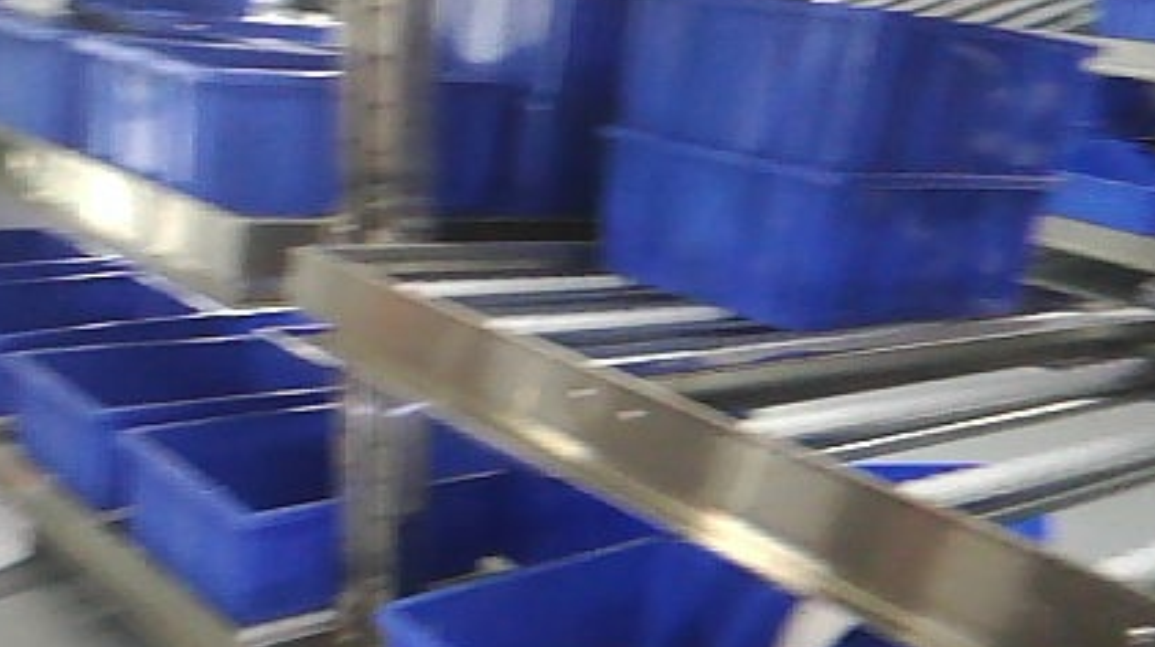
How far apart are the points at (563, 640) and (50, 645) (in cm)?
114.6
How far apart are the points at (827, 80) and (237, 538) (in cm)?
96.1
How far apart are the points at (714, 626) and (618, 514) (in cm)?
35.6
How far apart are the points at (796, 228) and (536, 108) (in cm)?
52.9
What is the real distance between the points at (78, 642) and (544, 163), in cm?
126.5
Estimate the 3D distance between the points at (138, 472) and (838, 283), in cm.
114.7
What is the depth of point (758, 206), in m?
1.451
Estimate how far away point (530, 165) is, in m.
1.848
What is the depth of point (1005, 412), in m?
1.283
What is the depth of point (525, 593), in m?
1.634
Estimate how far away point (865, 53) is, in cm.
134.9
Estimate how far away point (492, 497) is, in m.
1.969
